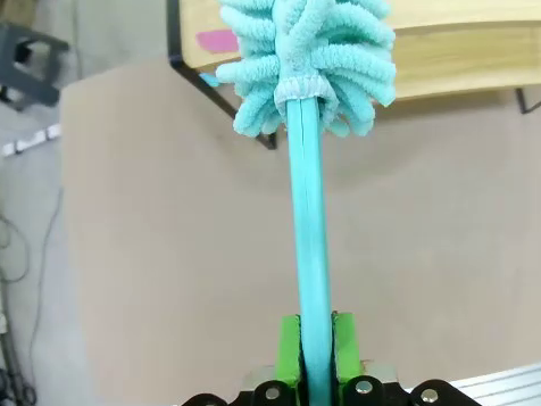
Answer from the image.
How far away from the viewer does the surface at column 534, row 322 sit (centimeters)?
53.2 cm
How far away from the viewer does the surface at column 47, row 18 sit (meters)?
1.840 m
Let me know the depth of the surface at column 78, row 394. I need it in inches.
64.6 in
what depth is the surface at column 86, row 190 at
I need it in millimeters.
689 mm
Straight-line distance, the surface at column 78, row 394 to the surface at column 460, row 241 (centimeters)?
180.0 cm
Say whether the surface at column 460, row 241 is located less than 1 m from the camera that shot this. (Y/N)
Y
